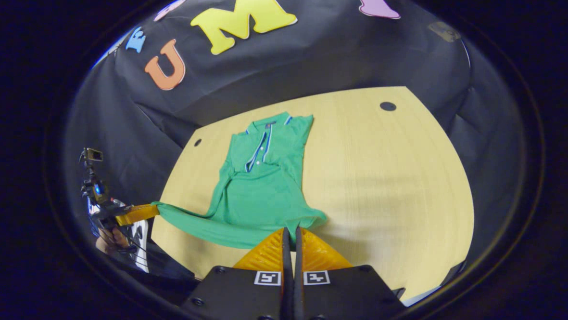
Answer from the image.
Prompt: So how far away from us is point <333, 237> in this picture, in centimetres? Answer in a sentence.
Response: The distance between the lens and point <333, 237> is 24 centimetres.

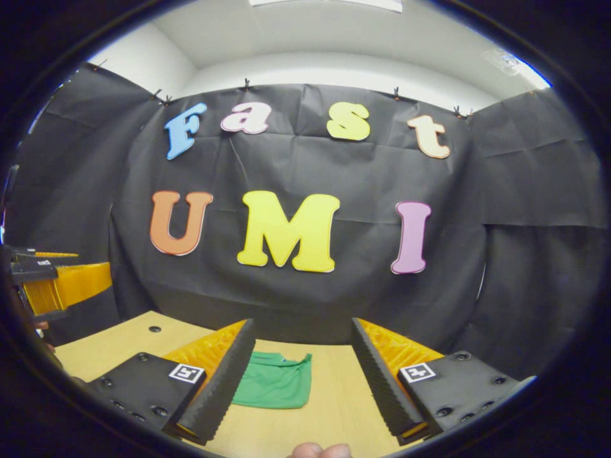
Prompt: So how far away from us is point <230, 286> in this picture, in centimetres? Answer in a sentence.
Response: The distance between the lens and point <230, 286> is 69 centimetres.

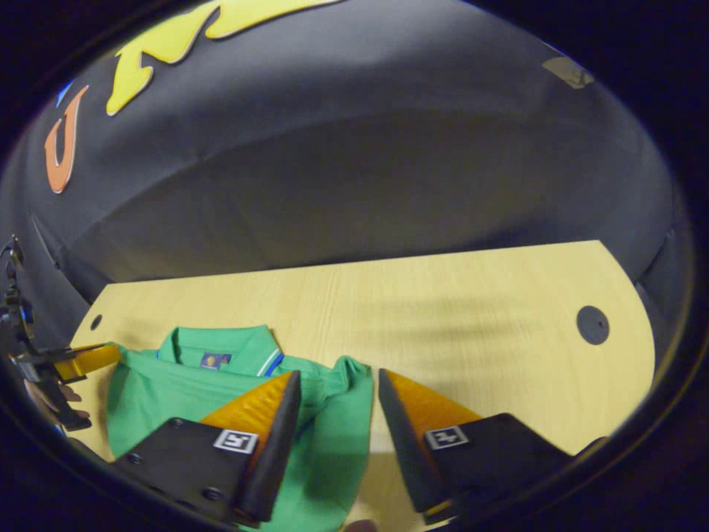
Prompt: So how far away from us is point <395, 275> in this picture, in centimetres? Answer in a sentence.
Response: The distance between the lens and point <395, 275> is 26 centimetres.

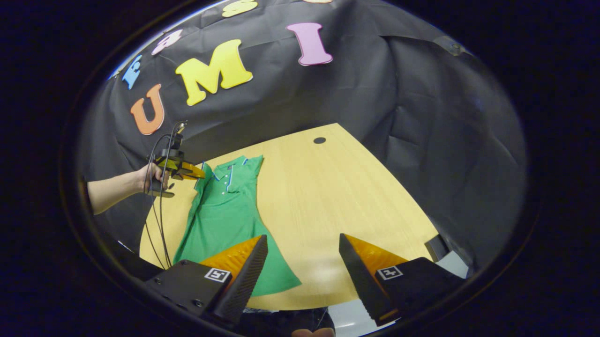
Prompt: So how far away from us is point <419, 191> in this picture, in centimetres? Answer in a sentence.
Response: The distance between the lens and point <419, 191> is 66 centimetres.

